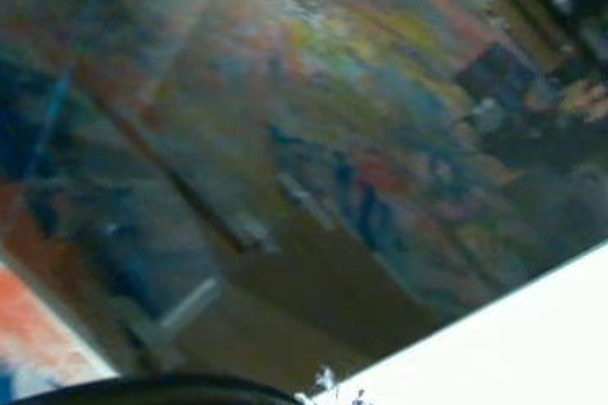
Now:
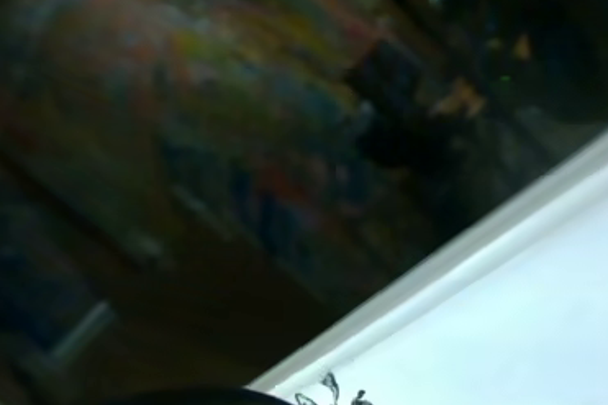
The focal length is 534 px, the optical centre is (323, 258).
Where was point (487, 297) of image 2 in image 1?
out of view
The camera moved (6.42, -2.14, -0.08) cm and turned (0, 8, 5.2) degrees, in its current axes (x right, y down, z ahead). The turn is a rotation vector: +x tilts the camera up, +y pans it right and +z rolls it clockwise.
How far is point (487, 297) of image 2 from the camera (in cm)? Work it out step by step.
In image 1: out of view, so can't triangulate
Depth by eye: about 48.4 cm
